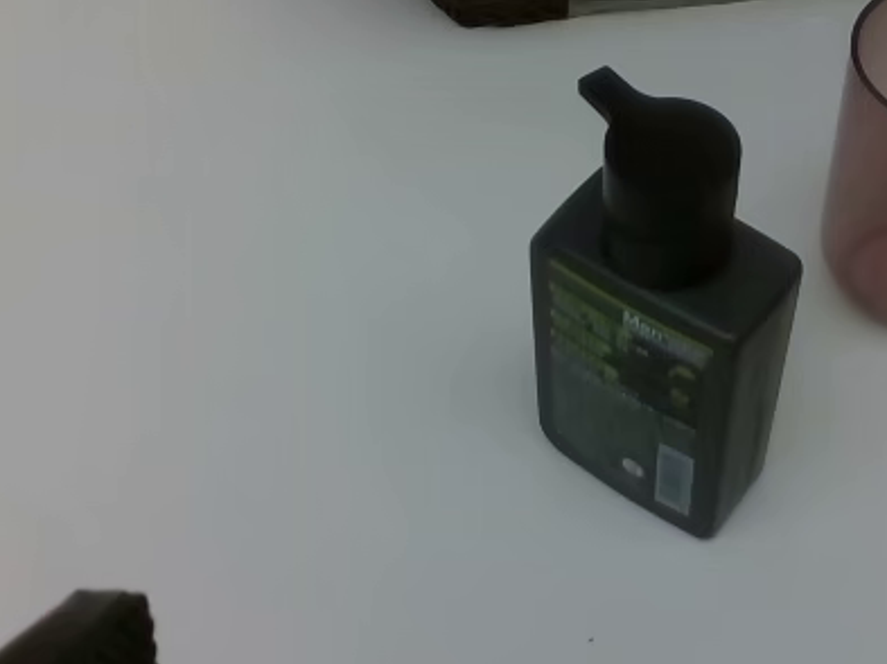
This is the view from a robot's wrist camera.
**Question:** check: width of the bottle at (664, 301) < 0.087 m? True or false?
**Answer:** true

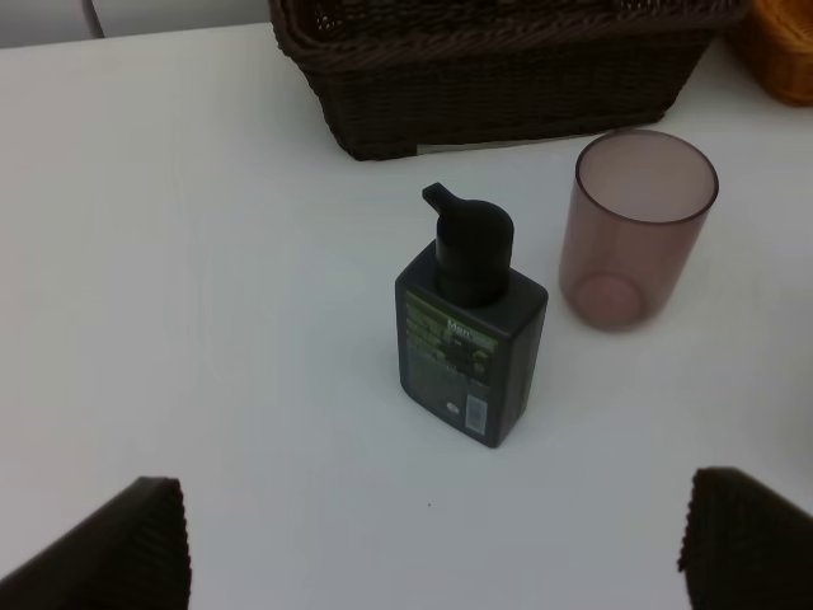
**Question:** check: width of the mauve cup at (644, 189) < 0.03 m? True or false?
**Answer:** false

